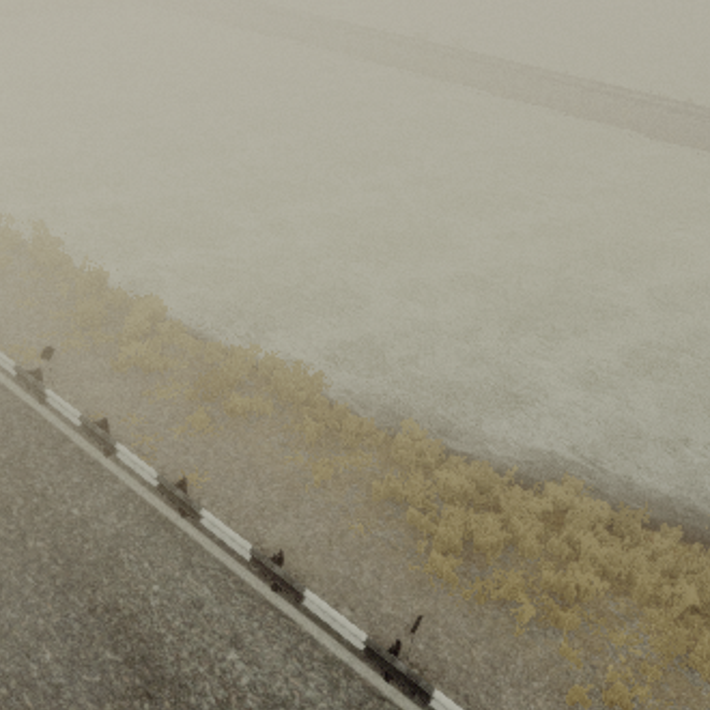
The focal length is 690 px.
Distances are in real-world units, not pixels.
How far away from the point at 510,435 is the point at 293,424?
4456 mm

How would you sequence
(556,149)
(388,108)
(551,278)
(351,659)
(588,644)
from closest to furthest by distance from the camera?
(351,659) < (588,644) < (551,278) < (556,149) < (388,108)

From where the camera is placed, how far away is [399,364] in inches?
633

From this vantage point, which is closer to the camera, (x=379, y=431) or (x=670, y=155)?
(x=379, y=431)

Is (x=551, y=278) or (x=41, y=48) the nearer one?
(x=551, y=278)

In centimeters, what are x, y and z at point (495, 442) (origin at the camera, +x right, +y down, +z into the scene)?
(279, 169, 1408)

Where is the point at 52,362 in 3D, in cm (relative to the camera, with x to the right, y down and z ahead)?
(-634, 12, 1415)

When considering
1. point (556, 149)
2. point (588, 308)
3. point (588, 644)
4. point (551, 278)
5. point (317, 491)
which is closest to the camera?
point (588, 644)

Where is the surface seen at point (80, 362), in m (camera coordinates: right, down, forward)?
(-5.78, 0.12, 14.25)

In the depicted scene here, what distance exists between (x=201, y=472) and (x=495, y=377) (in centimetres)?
728

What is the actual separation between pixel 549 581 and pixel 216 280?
11452 millimetres

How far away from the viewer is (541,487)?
43.0 feet

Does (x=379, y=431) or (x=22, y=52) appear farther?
(x=22, y=52)

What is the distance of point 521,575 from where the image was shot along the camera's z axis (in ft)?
36.8

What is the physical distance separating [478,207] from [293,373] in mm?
12950

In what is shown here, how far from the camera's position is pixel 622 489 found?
43.8 ft

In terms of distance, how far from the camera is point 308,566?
10873 mm

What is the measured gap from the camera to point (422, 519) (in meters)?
11.5

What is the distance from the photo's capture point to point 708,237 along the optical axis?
78.9 ft

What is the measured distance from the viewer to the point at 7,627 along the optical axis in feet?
30.3

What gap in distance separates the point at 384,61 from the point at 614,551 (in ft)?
112
